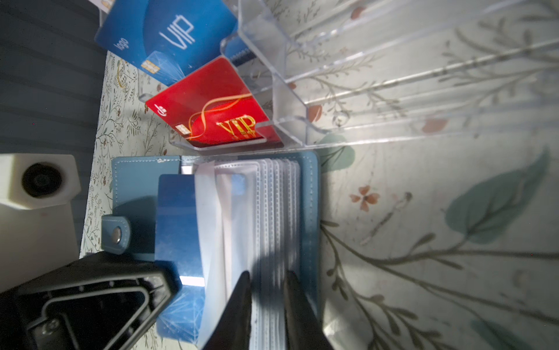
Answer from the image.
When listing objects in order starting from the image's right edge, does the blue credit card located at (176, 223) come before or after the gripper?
after
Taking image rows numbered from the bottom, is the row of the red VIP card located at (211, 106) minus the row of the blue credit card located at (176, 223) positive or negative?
positive
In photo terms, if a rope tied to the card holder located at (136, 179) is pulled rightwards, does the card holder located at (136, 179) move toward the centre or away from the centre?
toward the centre
